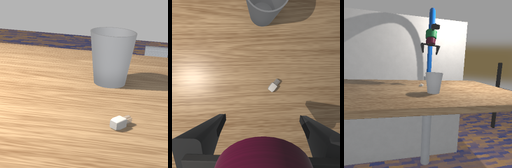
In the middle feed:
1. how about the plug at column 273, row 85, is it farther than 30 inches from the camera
no
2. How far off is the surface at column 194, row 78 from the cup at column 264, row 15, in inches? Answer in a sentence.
The actual distance between the cup at column 264, row 15 and the surface at column 194, row 78 is close to 9.0 inches.
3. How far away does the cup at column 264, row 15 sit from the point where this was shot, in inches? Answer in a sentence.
From where the picture was taken, the cup at column 264, row 15 is about 10.3 inches away.
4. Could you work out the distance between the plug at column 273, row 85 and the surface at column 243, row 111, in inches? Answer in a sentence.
The segment joining the plug at column 273, row 85 and the surface at column 243, row 111 has a length of 4.2 inches.
